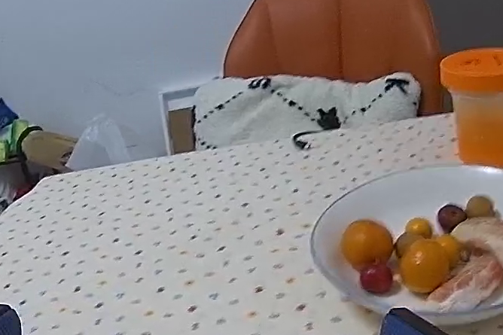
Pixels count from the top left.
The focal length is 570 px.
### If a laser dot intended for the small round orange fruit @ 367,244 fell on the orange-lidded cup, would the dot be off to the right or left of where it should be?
Right.

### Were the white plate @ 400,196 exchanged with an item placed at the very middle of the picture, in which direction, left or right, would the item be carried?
Right.

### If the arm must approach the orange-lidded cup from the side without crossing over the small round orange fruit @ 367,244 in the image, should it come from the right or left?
Right.

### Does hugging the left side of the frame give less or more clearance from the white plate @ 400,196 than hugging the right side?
More.

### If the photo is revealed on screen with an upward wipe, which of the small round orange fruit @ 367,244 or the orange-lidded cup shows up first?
The small round orange fruit.

